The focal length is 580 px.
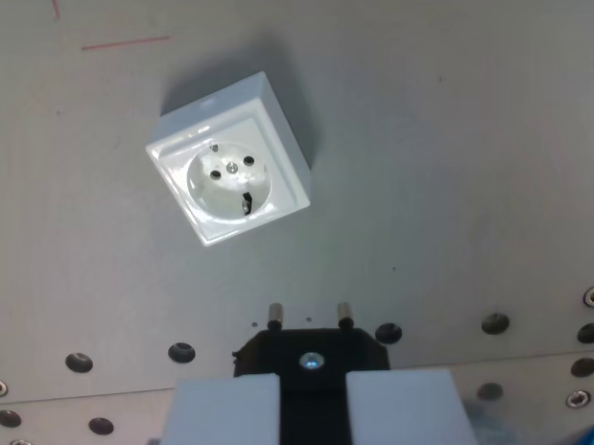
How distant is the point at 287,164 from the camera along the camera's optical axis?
27.8 cm

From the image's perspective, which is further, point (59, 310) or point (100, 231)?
point (59, 310)

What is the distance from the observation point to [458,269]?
1.199 feet

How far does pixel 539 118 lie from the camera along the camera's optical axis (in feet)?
1.060

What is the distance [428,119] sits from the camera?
0.321 metres

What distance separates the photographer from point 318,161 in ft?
1.085

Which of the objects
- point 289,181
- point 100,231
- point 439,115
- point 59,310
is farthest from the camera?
point 59,310

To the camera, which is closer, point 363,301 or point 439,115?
point 439,115

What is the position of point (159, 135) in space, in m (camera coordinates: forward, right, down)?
(0.284, -0.066, -0.042)

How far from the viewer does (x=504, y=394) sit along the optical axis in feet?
1.364

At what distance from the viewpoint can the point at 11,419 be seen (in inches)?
16.40

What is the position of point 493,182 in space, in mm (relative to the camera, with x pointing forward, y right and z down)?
(339, 114, -23)

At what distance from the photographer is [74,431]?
42.3 cm

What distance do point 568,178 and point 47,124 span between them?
0.294 metres

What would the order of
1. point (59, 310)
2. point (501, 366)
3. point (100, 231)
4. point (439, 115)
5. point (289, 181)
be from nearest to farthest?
point (289, 181) < point (439, 115) < point (100, 231) < point (59, 310) < point (501, 366)

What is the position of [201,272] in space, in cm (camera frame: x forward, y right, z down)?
(36.3, -5.9, 3.2)

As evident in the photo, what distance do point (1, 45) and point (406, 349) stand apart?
0.300 meters

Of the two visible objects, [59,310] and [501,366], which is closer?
[59,310]

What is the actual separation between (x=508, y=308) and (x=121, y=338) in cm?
25.4

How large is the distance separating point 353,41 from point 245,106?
7.4 centimetres

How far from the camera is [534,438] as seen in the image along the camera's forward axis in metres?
0.437

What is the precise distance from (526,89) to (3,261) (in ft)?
1.044

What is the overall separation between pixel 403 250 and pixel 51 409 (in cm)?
27.1
